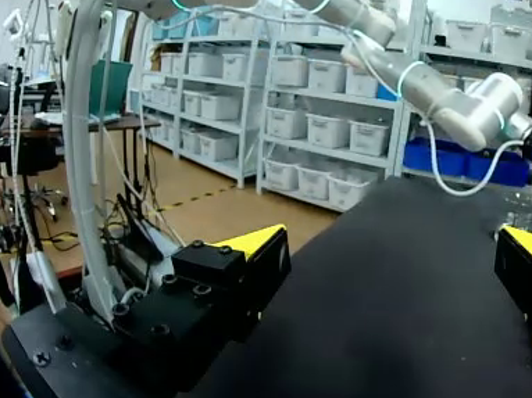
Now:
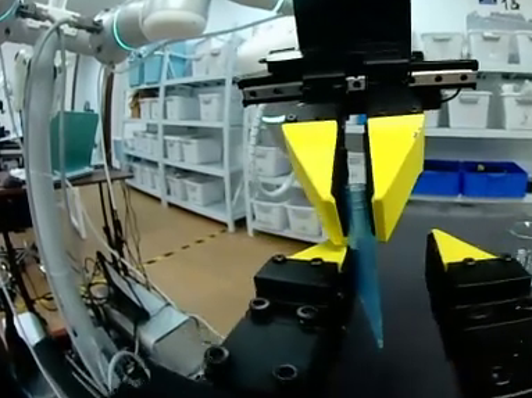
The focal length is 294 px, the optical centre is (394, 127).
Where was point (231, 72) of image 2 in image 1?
[257, 35]
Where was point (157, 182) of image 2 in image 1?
[171, 134]
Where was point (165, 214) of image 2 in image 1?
[177, 165]
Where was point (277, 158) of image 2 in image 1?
[294, 122]
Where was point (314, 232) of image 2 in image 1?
[321, 196]
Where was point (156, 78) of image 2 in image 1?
[180, 34]
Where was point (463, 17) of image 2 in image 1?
[488, 9]
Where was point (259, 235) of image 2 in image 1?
[266, 193]
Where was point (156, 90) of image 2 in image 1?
[179, 46]
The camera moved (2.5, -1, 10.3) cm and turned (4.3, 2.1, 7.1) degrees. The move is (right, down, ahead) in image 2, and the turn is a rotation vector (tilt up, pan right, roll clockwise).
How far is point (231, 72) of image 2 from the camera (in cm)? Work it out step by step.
Same point in image 1: (257, 35)
Lens distortion: too large to triangulate
Estimated depth ≈ 216.7 cm
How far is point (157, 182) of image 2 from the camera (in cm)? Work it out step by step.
Same point in image 1: (171, 134)
Lens distortion: too large to triangulate
Estimated depth ≈ 253.4 cm
